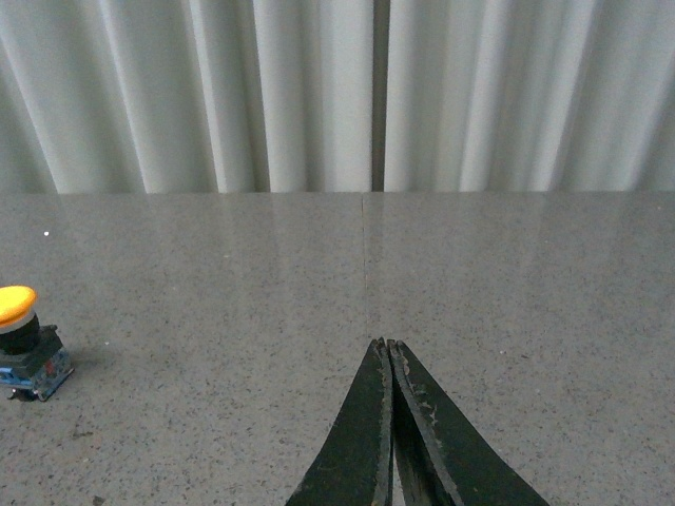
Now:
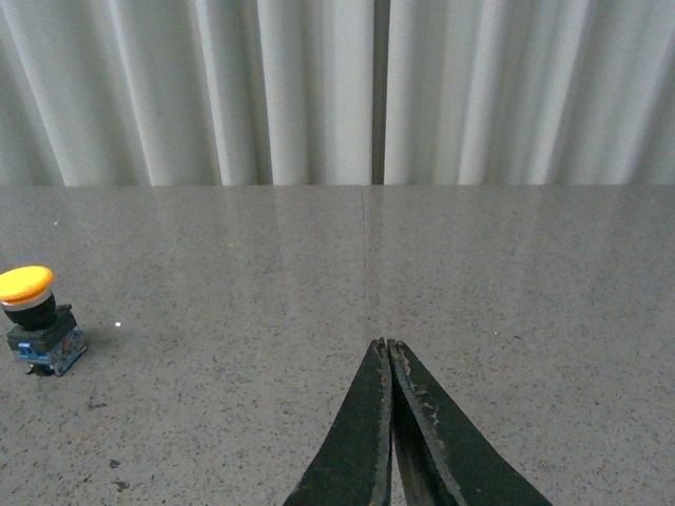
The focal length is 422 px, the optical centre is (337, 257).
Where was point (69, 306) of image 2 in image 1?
[54, 326]
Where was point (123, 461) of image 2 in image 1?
[108, 497]
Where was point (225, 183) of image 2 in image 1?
[221, 191]
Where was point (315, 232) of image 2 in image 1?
[314, 242]
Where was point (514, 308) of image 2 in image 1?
[520, 324]
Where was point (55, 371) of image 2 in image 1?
[39, 396]
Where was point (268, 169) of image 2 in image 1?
[265, 175]
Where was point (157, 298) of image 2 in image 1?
[149, 315]
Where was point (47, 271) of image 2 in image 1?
[30, 292]
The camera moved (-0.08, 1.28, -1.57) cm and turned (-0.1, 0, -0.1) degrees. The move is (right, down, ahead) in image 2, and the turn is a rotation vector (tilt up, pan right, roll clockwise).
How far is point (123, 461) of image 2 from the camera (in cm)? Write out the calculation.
Match in image 1: (108, 497)
Lens distortion: small
Corrected for the turn = (108, 497) rotated by (0.1, 0, 0.1) degrees = (108, 496)
Parallax in y = 496 - 461 = 35 px
Pixels from centre = 496 - 257 = 239 px
Depth = (focal length * move down - pixels from centre * move ahead) / parallax = (422 * 1.28 - 239 * (-1.57)) / 35 = (540.16 - (-375.23)) / 35 = 915.39 / 35 = 26.2 cm
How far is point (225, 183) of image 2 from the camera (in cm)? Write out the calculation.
Match in image 1: (221, 191)
Lens distortion: small
Corrected for the turn = (221, 191) rotated by (0.1, 0, 0.1) degrees = (221, 190)
Parallax in y = 190 - 183 = 7 px, too small to triangulate
Estimated depth ≈ 69.9 cm
